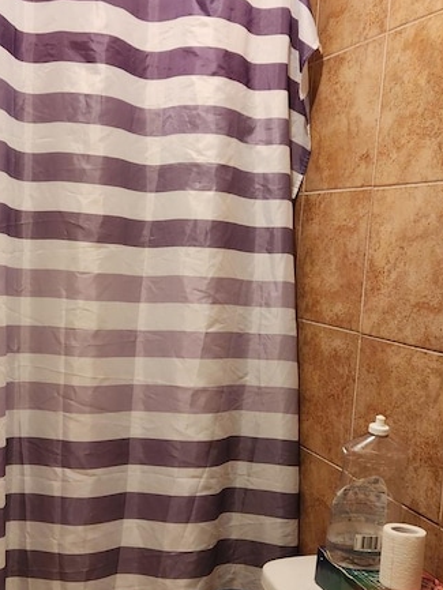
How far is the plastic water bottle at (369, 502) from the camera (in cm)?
133.4
